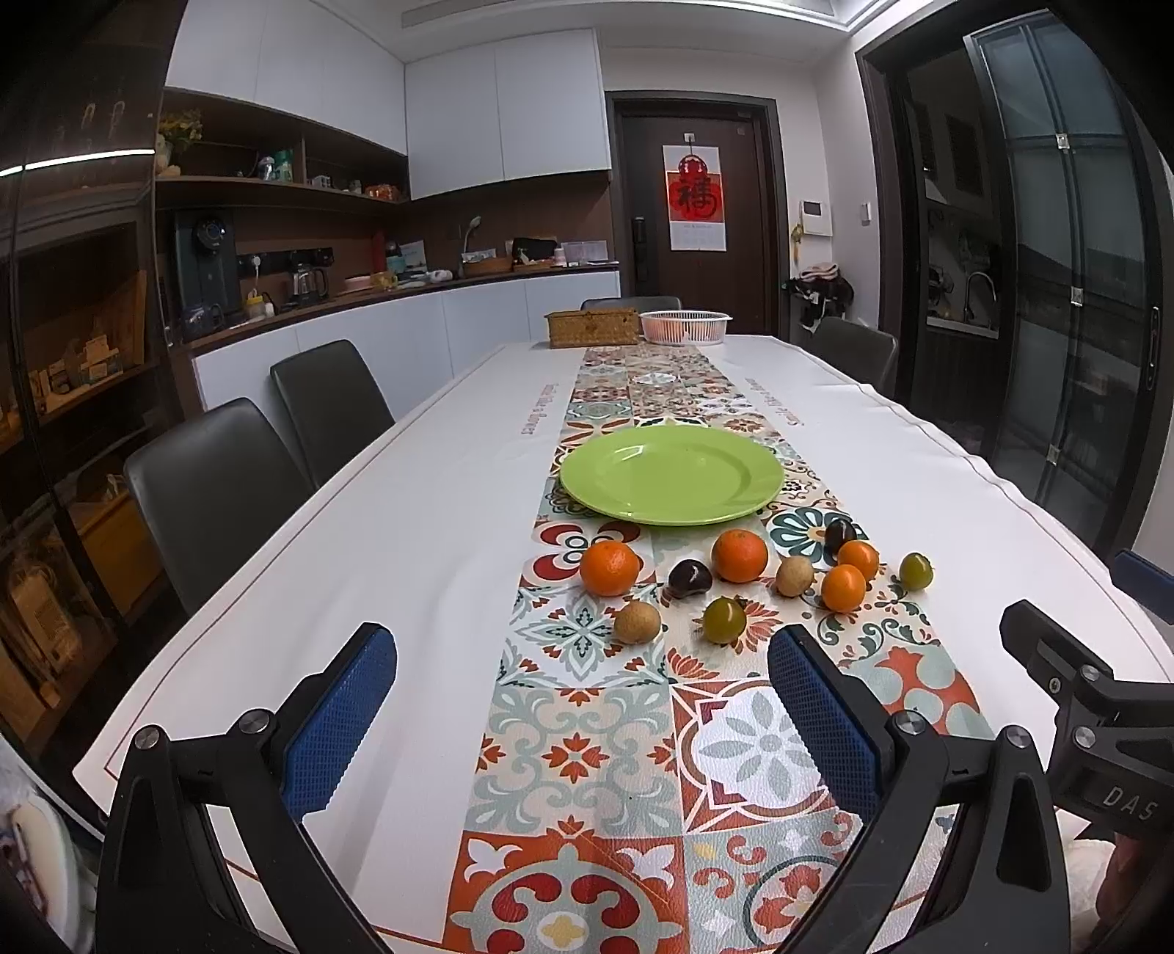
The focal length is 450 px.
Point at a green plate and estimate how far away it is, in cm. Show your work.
Location: (666, 475)
Edge pixels: (560, 475), (784, 475)
Size in the image = 784 − 560 = 224 px
Physical size ≈ 21.6 cm
Distance from the camera = focal length × physical size ÷ size in the image = 450 × 21.6 ÷ 224 = 43.4 cm
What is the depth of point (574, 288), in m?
2.023
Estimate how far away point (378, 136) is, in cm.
143.2
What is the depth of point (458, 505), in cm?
44.3
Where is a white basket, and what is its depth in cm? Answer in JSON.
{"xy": [662, 326], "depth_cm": 117.1}
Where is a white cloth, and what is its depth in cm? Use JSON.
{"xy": [413, 541], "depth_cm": 38.8}
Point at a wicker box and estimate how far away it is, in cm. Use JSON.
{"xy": [601, 326], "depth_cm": 118.9}
